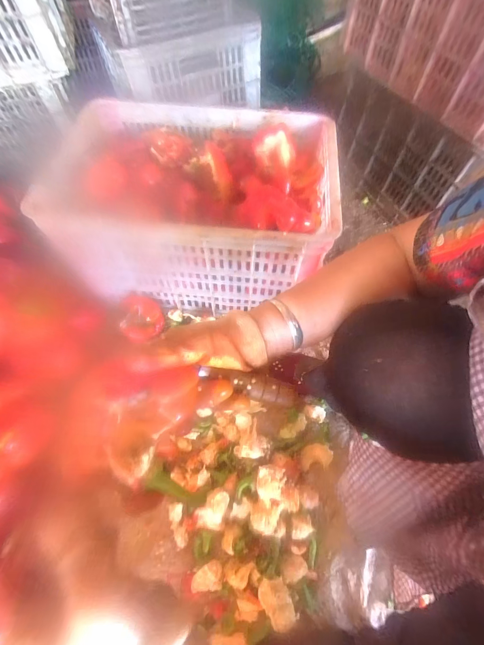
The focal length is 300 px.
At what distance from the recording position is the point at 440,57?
575 mm

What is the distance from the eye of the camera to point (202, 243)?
0.494 meters

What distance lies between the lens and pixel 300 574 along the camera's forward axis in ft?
1.554

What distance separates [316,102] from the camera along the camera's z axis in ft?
3.970

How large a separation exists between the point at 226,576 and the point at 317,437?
0.875 feet

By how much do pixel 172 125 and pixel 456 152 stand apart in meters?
0.620

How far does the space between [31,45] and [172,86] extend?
30.2 cm

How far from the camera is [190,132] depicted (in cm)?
65.2

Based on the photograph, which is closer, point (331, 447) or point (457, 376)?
point (457, 376)

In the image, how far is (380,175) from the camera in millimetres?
851

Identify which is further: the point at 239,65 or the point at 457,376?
the point at 239,65

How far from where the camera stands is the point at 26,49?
660 mm

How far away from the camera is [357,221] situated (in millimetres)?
899

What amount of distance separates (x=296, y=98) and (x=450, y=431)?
1325 mm

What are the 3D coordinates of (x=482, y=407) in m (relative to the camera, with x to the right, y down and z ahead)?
(0.154, 0.054, 0.191)

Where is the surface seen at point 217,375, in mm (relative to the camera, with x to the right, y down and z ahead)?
(-23, 49, 275)

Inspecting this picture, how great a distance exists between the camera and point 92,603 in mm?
161

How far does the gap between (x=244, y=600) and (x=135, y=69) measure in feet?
3.513

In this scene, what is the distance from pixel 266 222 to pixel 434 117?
496 millimetres

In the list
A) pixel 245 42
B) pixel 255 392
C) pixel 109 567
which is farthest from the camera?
pixel 245 42

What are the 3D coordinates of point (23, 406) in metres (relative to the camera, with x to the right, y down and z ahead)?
(-0.396, 0.152, 0.542)

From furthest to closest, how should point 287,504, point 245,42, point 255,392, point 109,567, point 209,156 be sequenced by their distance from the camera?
point 245,42, point 209,156, point 287,504, point 255,392, point 109,567

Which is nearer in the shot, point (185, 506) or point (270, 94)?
point (185, 506)
